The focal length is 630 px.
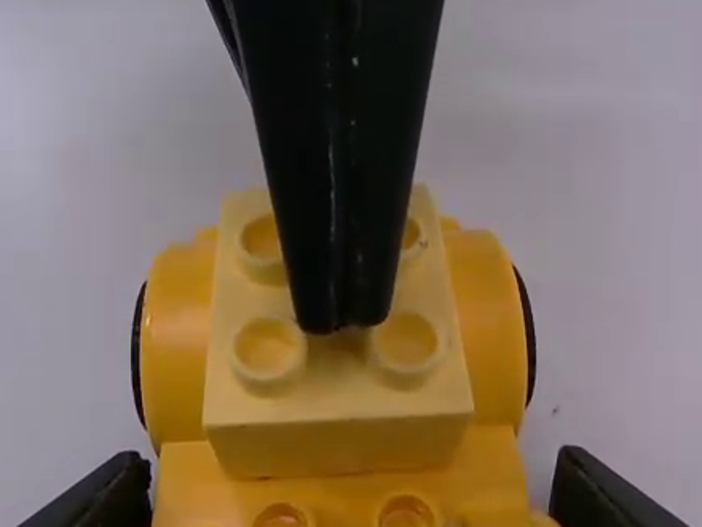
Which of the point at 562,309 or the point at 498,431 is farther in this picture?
the point at 562,309

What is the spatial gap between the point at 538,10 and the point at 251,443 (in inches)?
6.60

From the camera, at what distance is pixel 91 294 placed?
13.0cm

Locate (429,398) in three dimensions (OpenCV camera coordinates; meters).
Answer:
(0.009, 0.016, 0.074)

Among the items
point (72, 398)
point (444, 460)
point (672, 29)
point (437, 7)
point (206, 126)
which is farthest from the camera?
point (672, 29)

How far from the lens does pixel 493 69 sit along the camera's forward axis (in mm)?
174

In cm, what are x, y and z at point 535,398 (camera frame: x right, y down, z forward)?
(3.4, 2.5, 11.5)

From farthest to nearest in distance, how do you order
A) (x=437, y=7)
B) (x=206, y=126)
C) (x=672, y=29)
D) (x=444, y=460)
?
(x=672, y=29)
(x=206, y=126)
(x=444, y=460)
(x=437, y=7)

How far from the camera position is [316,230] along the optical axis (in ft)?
0.21

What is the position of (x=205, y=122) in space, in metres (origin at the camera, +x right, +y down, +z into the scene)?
(-0.038, -0.037, 0.161)

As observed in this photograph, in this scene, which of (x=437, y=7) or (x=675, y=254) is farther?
(x=675, y=254)

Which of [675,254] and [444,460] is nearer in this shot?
[444,460]

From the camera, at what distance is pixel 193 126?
161 millimetres

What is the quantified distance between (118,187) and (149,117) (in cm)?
2.5

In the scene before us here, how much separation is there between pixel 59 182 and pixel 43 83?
4.1 centimetres

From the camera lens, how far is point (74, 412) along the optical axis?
0.374 ft

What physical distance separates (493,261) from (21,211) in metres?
0.11

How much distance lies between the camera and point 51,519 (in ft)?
0.23

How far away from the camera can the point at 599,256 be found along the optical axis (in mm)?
134

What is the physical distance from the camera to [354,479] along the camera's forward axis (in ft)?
0.27

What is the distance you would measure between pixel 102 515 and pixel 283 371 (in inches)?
1.20

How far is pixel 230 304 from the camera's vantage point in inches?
3.12

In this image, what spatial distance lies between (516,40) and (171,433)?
0.15 metres
